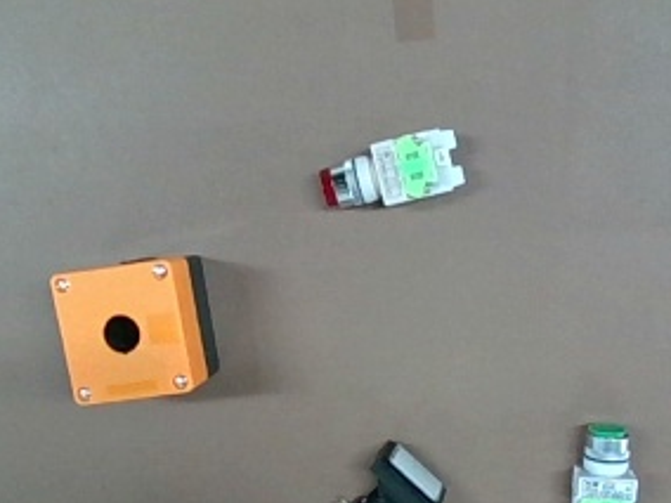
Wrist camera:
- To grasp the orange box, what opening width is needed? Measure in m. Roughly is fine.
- ~0.09 m
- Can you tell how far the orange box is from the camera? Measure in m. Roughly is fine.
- ~0.52 m
